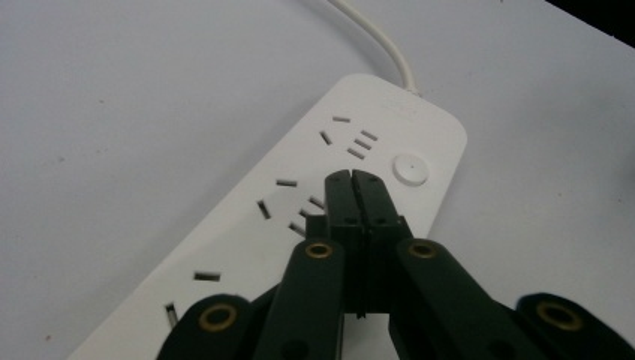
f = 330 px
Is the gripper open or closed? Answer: It looks closed.
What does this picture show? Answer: A dark gripper is held over a white power strip with a cord, lying on a pale surface.
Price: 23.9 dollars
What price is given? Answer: The price given is 23.9 dollars.
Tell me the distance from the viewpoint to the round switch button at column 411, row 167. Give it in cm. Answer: Approximately 12.9 centimeters.
